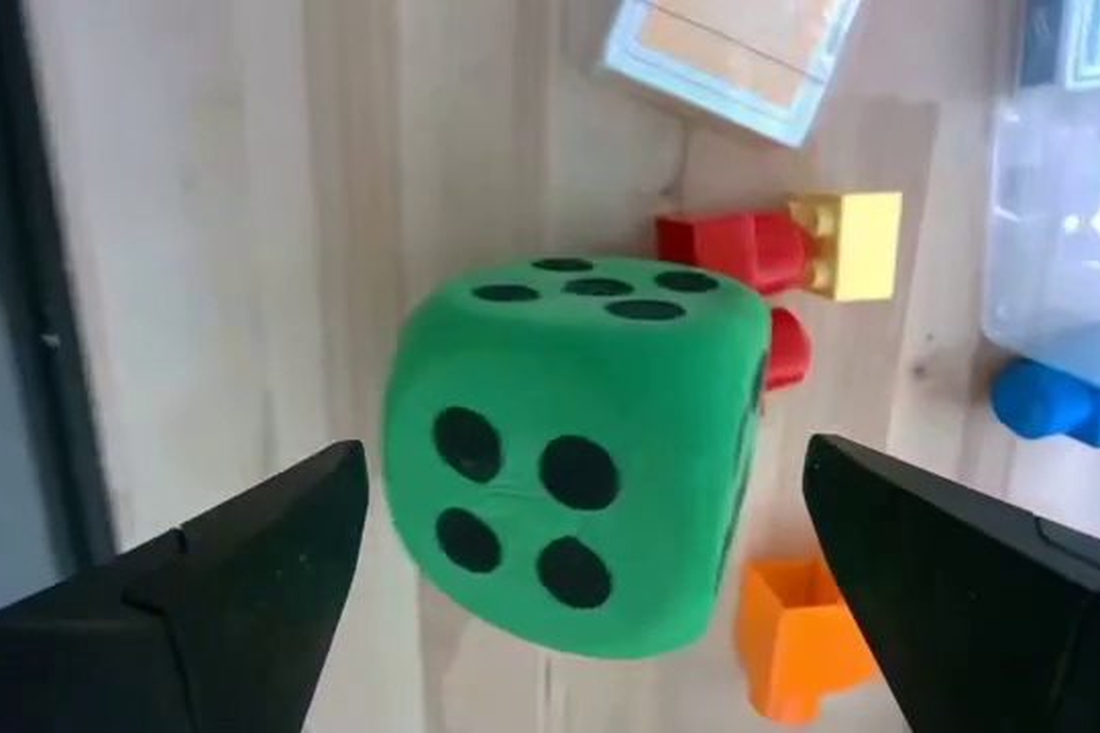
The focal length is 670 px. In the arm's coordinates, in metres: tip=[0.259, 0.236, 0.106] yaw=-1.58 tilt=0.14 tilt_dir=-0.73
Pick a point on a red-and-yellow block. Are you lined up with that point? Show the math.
Red-and-yellow block: at (850, 222)
Spot straight below the gripper: (542, 333)
Gap right in the picture ≈ 0.088 m
Gap up in the picture ≈ 0.037 m
Picture right, in the arm's axes = (cos(yaw), sin(yaw)) = (cos(-1.58), sin(-1.58)) = (-0.009, -1.000)
Picture up, in the arm's axes = (-sin(yaw), cos(yaw)) = (1.000, -0.009)
Move = gap right × picture right + gap up × picture up = 0.088 × (-0.009, -1.000) + 0.037 × (1.000, -0.009) = (0.036, -0.088) m
New position = tip + move = (0.259, 0.236) + (0.036, -0.088) = (0.295, 0.148) m
Distance to move = √(0.036² + (-0.088)²) = 0.095 m
Lined up (within 0.02 m)? 0.095 ≥ 0.02, so no
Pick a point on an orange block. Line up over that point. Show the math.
Orange block: at (803, 652)
Spot straight below the gripper: (542, 333)
Gap right in the picture ≈ 0.092 m
Gap up in the picture ≈ -0.113 m
Picture right, in the arm's axes = (cos(yaw), sin(yaw)) = (cos(-1.58), sin(-1.58)) = (-0.009, -1.000)
Picture up, in the arm's axes = (-sin(yaw), cos(yaw)) = (1.000, -0.009)
Move = gap right × picture right + gap up × picture up = 0.092 × (-0.009, -1.000) + (-0.113) × (1.000, -0.009) = (-0.114, -0.091) m
New position = tip + move = (0.259, 0.236) + (-0.114, -0.091) = (0.145, 0.145) m
Distance to move = √((-0.114)² + (-0.091)²) = 0.146 m
Lined up before the move (within 0.02 m)? 0.146 ≥ 0.02, so no
